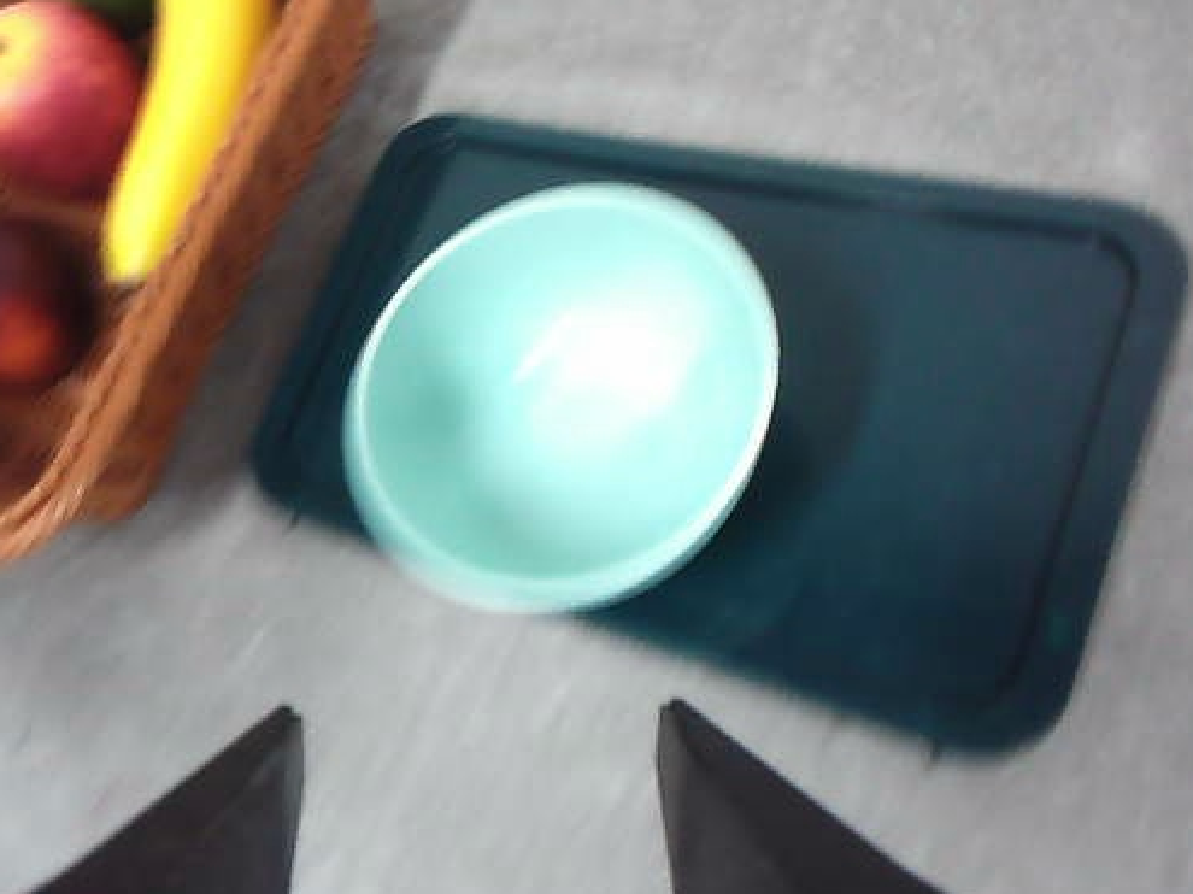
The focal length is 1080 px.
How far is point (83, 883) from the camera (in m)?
0.084
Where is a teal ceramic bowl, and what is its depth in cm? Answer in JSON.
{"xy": [557, 393], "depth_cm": 35.7}
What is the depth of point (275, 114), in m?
0.378
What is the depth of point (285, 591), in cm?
37.7
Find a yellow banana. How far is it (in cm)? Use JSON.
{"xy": [184, 73], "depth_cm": 39.1}
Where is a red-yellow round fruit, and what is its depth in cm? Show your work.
Location: (37, 95)
Endpoints: (1, 170), (76, 6)
Span in pixels = √((76 − 1)² + (170 − 6)²) = 180 px
Actual span ≈ 7.0 cm
Depth = focal length × actual span ÷ span in pixels = 1080 × 7.0 ÷ 180 = 42.0 cm
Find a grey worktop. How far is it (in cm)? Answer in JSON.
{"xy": [410, 820], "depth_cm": 33.3}
